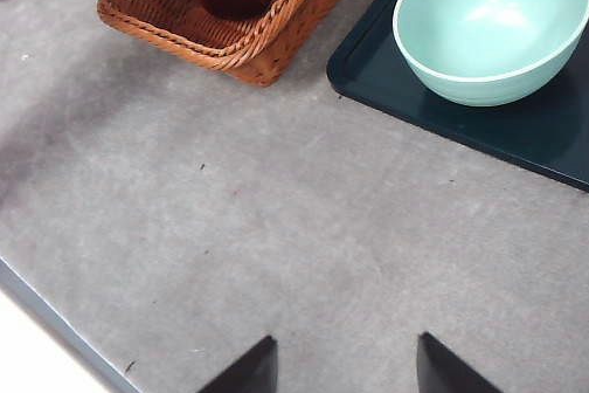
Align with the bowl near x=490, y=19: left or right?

Right.

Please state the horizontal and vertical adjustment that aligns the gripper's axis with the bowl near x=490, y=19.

Right 0.104 metres, then up 0.073 metres.

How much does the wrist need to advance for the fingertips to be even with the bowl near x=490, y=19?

Roughly 0.303 metres.

